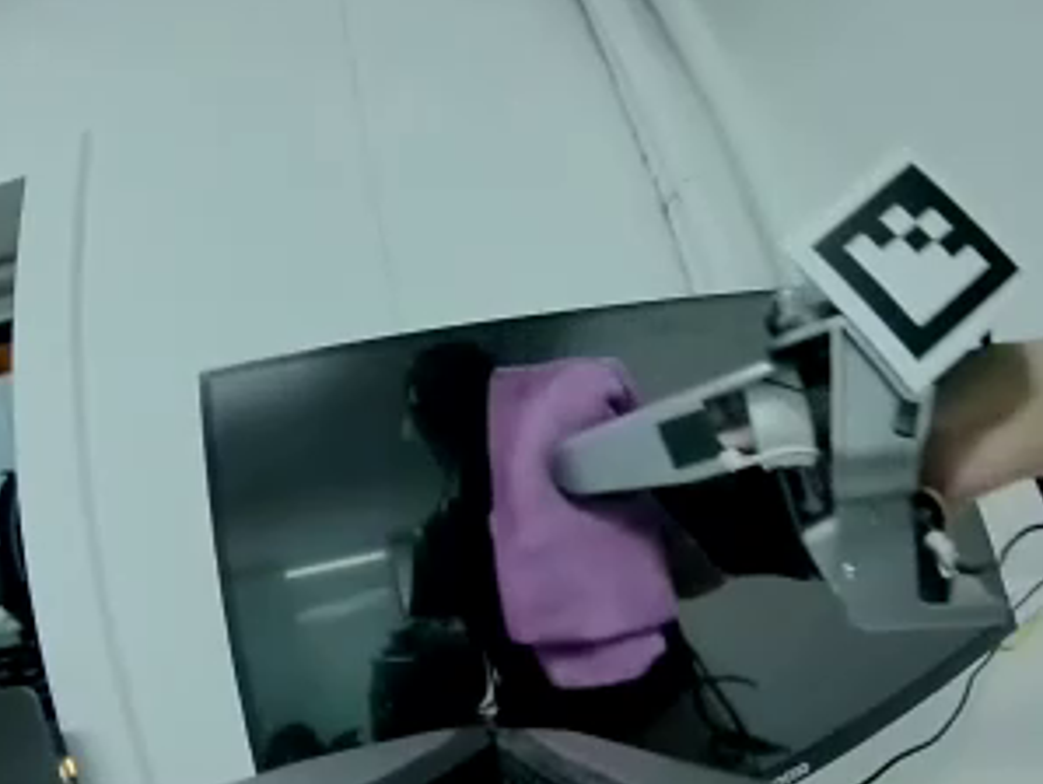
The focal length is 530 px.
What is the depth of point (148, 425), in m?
0.649
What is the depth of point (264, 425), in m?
0.320
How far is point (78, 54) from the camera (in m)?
0.706
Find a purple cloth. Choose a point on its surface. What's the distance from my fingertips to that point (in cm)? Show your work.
Where the fingertips would meet: pixel (540, 708), depth ≈ 11.0 cm
Purple cloth: pixel (586, 582), depth ≈ 22.4 cm
Ahead = object depth - fingertip depth = 22.4 - 11.0 = 11.4 cm
Right of the fingertips ≈ 2.7 cm
Down from the fingertips ≈ -0.3 cm
Distance = sqrt(ahead^2 + right^2 + down^2) = sqrt(11.4^2 + 2.7^2 + (-0.3)^2) = 11.7 cm
